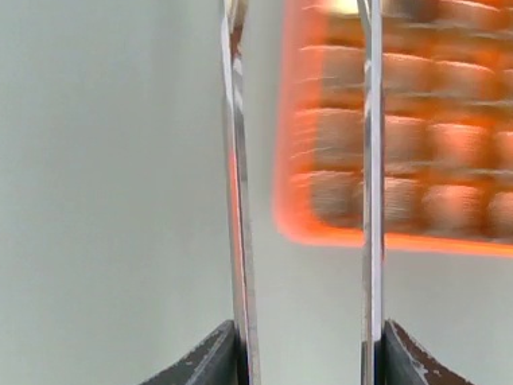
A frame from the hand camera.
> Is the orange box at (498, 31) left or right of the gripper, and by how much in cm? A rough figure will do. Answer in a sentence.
In the left-right direction, the orange box is displaced from the claw by 11 cm to the right.
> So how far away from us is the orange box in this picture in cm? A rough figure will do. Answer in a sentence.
From the lens, the orange box is about 33 cm away.
